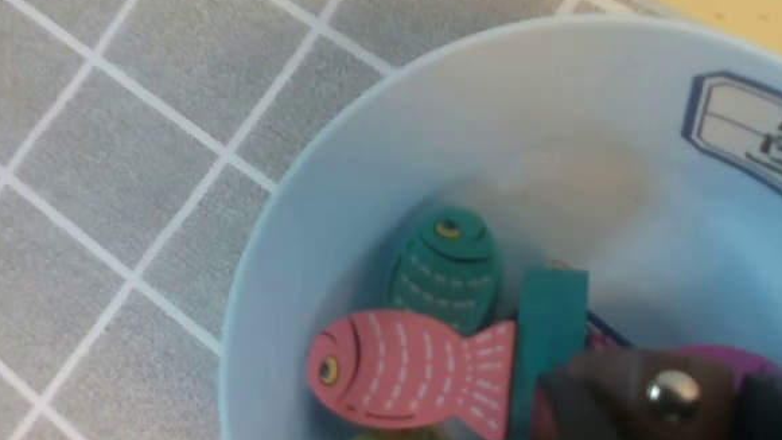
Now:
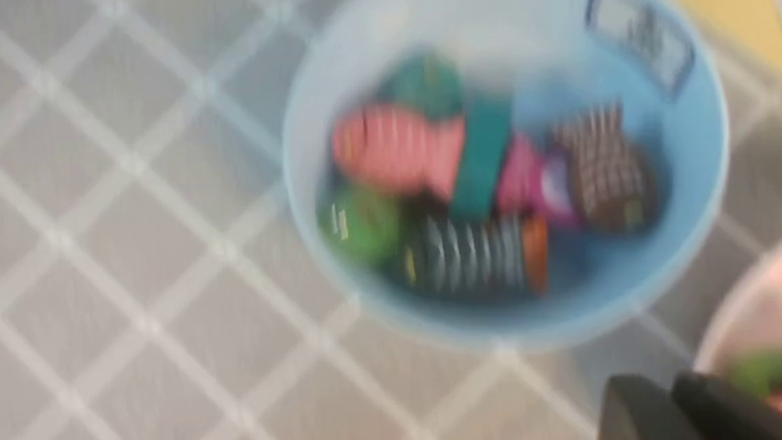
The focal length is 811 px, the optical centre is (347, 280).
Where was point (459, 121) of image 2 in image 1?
[503, 320]
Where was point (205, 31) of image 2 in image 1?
[126, 210]
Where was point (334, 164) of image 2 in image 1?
[313, 405]
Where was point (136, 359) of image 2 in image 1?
out of view
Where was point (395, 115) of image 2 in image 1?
[398, 321]
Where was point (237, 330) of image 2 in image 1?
out of view
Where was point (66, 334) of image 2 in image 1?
out of view
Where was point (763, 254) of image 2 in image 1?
out of view
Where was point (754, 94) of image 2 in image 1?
out of view
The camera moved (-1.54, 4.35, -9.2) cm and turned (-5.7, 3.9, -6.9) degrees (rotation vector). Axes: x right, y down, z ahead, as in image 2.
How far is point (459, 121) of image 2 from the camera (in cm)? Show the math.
Same point in image 1: (503, 320)
Lens distortion: small
Without the rotation = (503, 320) rotated by (5.7, -3.9, 6.9) degrees = (445, 254)
Parallax in y = 254 - 121 = 133 px
Pixels from centre = 254 - 280 = -26 px
Depth = (focal length * move down - pixels from centre * move ahead) / parallax = (811 * 4.35 - (-26) * (-9.2)) / 133 = (3527.85 - 239.2) / 133 = 3288.65 / 133 = 24.7 cm
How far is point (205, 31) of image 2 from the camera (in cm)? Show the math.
Same point in image 1: (126, 210)
Lens distortion: small
Without the rotation = (126, 210) rotated by (5.7, -3.9, 6.9) degrees = (77, 95)
Parallax in x = 77 - 205 = -128 px
Pixels from centre = 77 - 347 = -270 px
Depth = (focal length * move right - pixels from centre * move ahead) / parallax = (811 * (-1.54) - (-270) * (-9.2)) / (-128) = (-1248.94 - 2484) / (-128) = -3732.94 / (-128) = 29.2 cm
